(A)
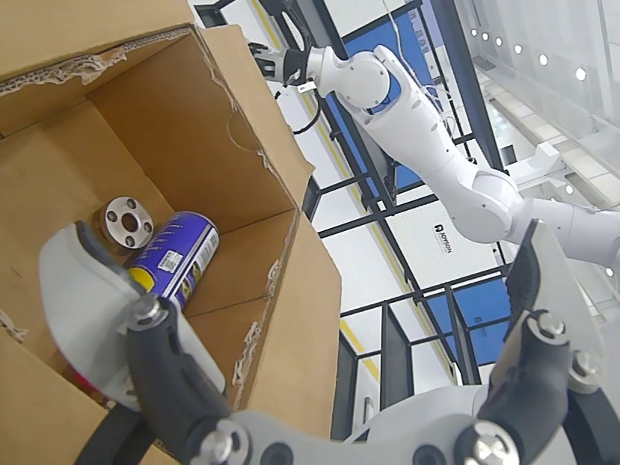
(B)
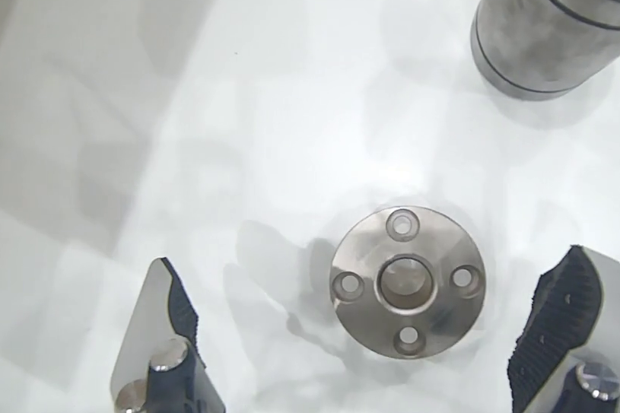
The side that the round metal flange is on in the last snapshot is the right.
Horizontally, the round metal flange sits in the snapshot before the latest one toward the left.
